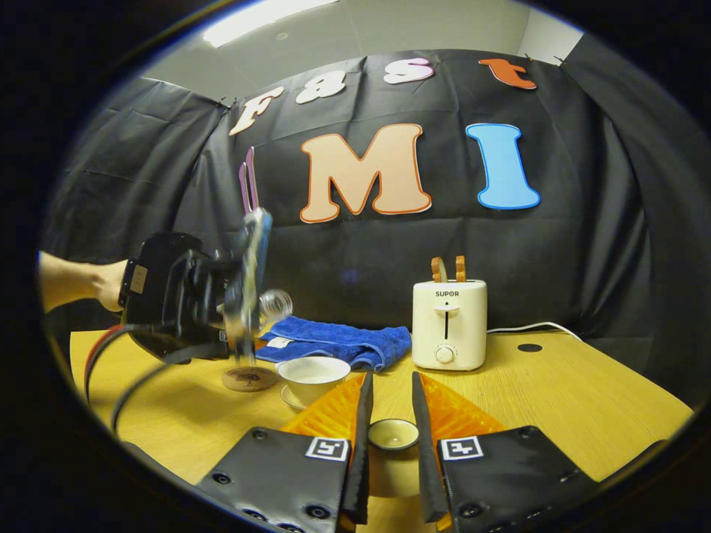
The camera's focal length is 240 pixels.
the point at x=507, y=264 distance from lens	0.477 meters
range to the point at x=427, y=229	0.563 meters
the point at x=453, y=218/the point at x=452, y=379 closer to camera	The point at x=452, y=379
real distance the point at x=263, y=411 to the point at x=222, y=215	0.953 meters
